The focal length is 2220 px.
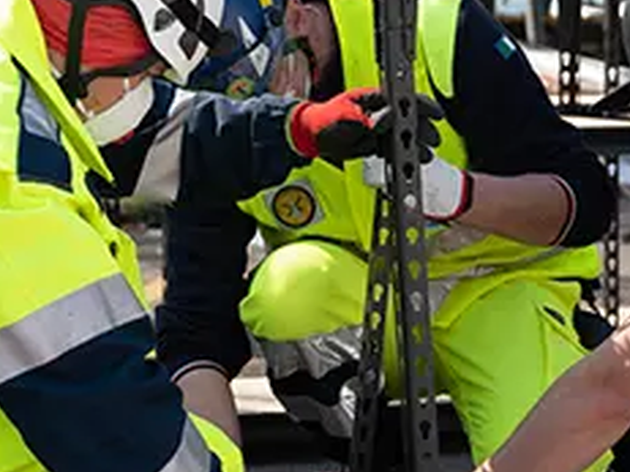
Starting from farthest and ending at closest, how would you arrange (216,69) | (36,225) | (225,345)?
(225,345) > (216,69) > (36,225)

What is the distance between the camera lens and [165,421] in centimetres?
309

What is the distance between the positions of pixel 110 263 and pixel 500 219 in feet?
4.42

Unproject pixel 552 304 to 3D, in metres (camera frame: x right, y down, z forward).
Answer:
(0.49, 0.14, 4.59)

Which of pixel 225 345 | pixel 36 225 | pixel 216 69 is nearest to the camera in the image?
pixel 36 225

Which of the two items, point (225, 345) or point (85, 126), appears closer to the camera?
point (85, 126)

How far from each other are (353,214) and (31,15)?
1.51 m

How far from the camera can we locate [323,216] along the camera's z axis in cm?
469

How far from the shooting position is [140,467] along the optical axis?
121 inches

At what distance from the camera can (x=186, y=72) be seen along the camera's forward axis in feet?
10.8

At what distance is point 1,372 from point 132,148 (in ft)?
3.87

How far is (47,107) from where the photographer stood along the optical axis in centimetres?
314

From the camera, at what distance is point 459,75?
4.36m

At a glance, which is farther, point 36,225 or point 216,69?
point 216,69

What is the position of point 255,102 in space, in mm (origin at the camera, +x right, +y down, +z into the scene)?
(-106, -238, 3971)

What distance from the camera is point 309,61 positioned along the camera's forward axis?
14.2 ft

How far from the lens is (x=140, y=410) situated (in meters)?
3.06

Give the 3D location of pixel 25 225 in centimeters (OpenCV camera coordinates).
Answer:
(-38, -1, 296)

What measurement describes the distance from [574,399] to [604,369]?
0.07 metres

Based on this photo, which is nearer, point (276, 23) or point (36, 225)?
point (36, 225)

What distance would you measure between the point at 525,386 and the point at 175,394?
144 cm

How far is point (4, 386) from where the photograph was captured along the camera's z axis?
9.89 ft

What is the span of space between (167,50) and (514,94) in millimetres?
1289
